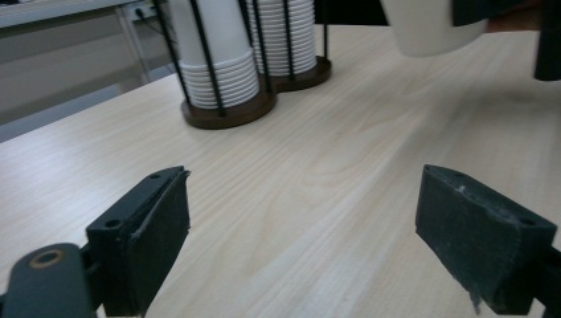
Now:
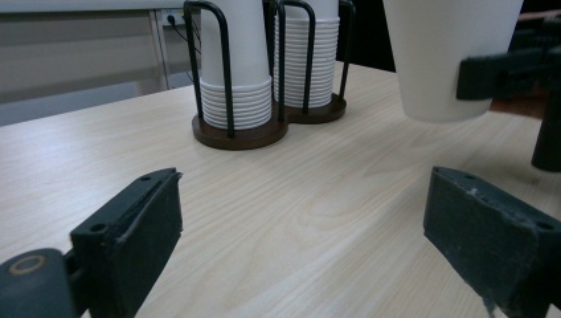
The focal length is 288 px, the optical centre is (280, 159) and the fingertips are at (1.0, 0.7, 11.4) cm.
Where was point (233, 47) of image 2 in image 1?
[207, 23]
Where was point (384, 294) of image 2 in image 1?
[398, 235]
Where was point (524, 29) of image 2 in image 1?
out of view
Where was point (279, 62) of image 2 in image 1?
[258, 33]
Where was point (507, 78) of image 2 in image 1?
out of view
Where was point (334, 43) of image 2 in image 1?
[309, 2]
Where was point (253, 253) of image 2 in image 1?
[264, 220]
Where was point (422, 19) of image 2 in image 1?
out of view
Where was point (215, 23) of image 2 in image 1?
[184, 1]
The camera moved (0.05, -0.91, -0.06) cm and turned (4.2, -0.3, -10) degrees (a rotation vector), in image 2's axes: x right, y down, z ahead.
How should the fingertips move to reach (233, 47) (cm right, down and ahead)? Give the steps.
In image 1: (207, 23)
Lens distortion: small
Without the rotation = (207, 23) rotated by (-4.2, 0.3, 10) degrees = (233, 38)
Shift in y = 38 - 47 = -9 px, too small to triangulate
Estimated depth ~ 25.9 cm
Right of the camera = (x - centre x) * depth / focal length = (233 - 280) * 25.9 / 288 = -4.2 cm
Down from the camera = (y - centre y) * depth / focal length = (47 - 159) * 25.9 / 288 = -10.1 cm
From the fingertips = (right, down, depth) - fingertips = (-4.2, -10.1, 25.9) - (1.0, 0.7, 11.4) = (-5.2, -10.8, 14.5) cm
Between the fingers? no
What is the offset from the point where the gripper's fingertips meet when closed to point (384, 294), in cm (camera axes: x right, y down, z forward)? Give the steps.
In image 1: (398, 235)
Lens distortion: small
Without the rotation = (398, 235) rotated by (-4.2, 0.3, 10) degrees = (385, 278)
Shift in y = 278 - 294 = -16 px
Pixels from centre = 278 - 159 = 119 px
Depth = (focal length * move down - pixels from centre * move ahead) / shift = (288 * (-0.91) - 119 * (-0.06)) / (-16) = (-262.08 - (-7.14)) / (-16) = -254.94 / (-16) = 15.9 cm
Right of the camera ~ 5.8 cm
Down from the camera ~ 7.6 cm
From the fingertips = (right, down, depth) - fingertips = (5.8, 7.6, 15.9) - (1.0, 0.7, 11.4) = (4.8, 6.9, 4.5) cm
Between the fingers? no
